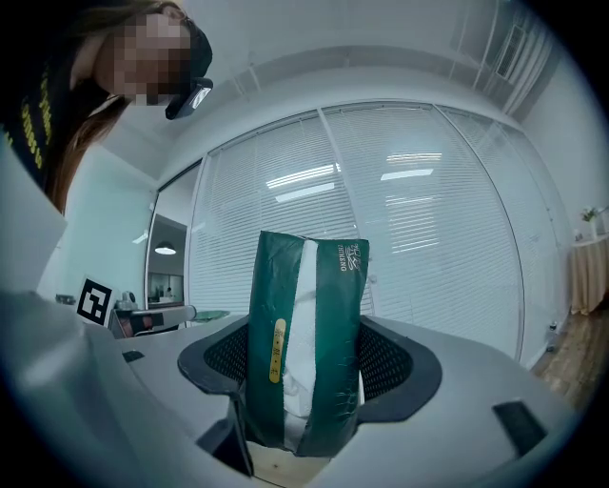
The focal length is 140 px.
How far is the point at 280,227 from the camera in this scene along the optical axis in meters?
0.790

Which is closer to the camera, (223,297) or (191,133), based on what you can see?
(223,297)

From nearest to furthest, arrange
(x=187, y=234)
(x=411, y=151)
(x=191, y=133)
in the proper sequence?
(x=411, y=151)
(x=187, y=234)
(x=191, y=133)

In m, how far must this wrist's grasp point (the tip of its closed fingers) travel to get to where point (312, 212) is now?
0.699

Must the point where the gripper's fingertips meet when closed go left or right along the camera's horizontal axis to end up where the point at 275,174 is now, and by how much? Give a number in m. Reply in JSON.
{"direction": "left", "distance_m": 0.194}

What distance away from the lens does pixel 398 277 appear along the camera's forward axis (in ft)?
1.907

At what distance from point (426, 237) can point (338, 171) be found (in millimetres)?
603

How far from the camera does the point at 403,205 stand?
65.0cm

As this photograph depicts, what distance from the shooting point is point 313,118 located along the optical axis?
0.974 metres

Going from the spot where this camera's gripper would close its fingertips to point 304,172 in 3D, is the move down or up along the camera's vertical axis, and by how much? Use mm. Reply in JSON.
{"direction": "up", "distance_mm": 495}

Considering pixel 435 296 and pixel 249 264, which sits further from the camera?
pixel 249 264

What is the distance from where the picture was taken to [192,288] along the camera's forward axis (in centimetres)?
78.3

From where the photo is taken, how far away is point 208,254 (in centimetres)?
82.4

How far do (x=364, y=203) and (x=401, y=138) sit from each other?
62.0 centimetres

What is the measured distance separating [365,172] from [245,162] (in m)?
0.871

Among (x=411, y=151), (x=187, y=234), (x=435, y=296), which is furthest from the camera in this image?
(x=187, y=234)

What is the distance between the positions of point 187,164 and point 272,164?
103.6 centimetres

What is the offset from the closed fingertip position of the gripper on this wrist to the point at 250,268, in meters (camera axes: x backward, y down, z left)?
(-0.652, 0.079, 0.296)

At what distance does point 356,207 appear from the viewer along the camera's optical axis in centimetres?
70.1

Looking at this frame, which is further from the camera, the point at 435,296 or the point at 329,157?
the point at 329,157

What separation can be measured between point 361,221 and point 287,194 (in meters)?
0.448

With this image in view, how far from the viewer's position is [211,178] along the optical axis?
1.011 metres

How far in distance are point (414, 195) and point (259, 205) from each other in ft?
2.951

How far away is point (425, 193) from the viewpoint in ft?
2.073

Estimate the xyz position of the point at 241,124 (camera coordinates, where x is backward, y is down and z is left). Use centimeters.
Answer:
(-111.5, -119.2, 64.1)

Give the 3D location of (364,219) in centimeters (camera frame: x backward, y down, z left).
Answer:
(-67.8, -12.2, -29.4)

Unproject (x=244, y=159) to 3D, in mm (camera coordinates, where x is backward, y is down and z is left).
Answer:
(-993, -671, 488)
